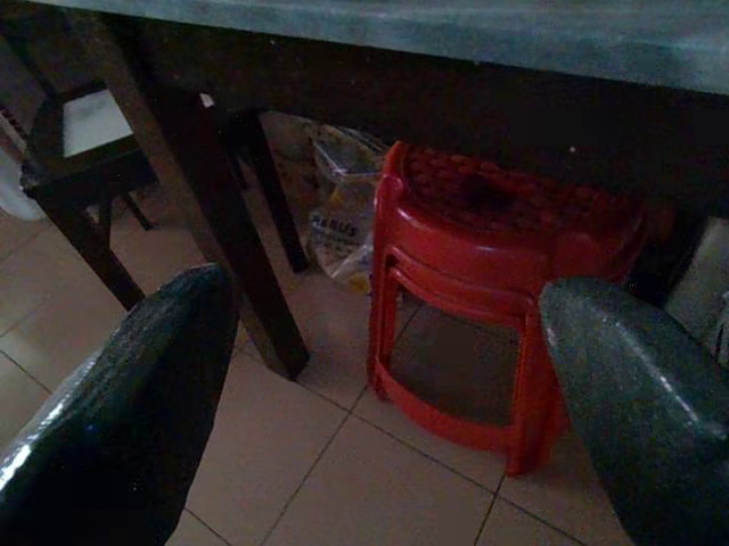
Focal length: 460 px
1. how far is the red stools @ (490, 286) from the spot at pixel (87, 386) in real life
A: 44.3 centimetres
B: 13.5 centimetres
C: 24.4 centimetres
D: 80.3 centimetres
A
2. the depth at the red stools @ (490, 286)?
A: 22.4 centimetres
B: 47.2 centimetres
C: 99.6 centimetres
B
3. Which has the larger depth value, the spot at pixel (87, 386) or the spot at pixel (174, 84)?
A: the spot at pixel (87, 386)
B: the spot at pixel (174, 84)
B
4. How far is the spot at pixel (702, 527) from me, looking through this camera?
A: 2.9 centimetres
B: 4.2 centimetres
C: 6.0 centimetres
C
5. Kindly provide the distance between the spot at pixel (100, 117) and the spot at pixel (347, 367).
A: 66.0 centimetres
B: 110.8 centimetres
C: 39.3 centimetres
A
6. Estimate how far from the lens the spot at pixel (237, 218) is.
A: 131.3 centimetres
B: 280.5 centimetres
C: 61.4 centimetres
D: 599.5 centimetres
C
